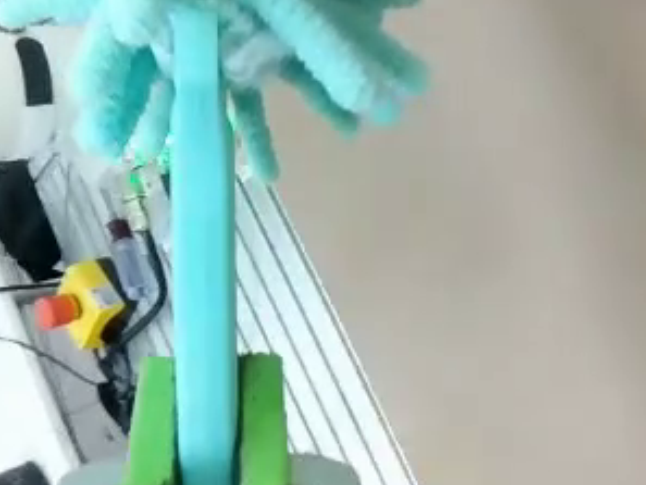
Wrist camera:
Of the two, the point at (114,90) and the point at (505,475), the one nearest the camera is the point at (114,90).
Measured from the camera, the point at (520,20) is 36.3cm away.
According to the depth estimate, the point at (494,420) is 41.8cm from the camera.
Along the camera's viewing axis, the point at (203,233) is 12.3cm out.
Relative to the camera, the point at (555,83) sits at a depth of 35.9cm.
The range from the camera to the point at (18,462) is 91.7cm.
